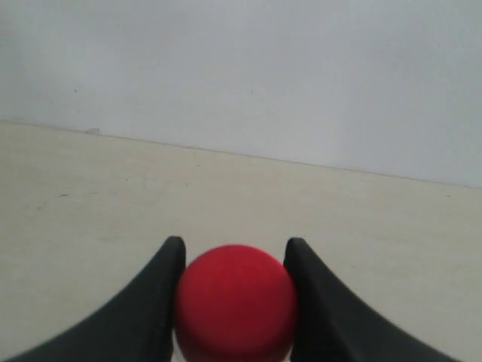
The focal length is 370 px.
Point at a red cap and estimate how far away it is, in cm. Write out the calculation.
Location: (235, 305)
Edge pixels: (175, 303), (297, 303)
Apparent span = 297 - 175 = 122 px
Real span ≈ 3.1 cm
Distance = focal length * real span / apparent span = 370 * 3.1 / 122 = 9.4 cm
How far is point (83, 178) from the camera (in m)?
0.46
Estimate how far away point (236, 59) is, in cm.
41.3
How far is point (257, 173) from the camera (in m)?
0.49
